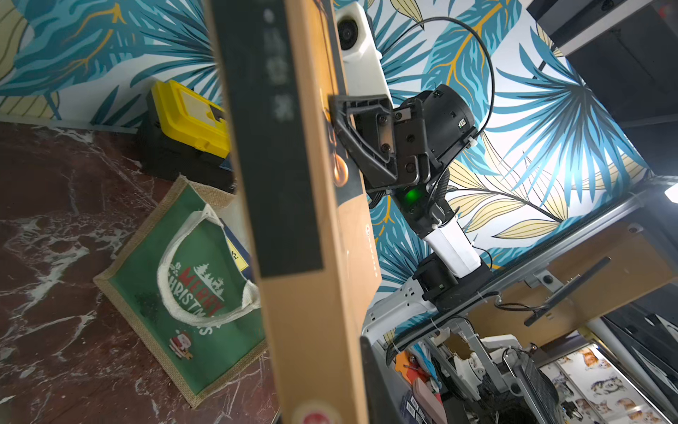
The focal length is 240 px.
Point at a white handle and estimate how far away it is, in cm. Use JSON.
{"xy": [189, 320], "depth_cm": 32.7}
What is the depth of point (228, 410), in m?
0.415
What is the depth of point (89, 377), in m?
0.316
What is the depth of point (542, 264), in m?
0.705
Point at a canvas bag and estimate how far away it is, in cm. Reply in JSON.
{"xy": [177, 284], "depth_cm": 35.5}
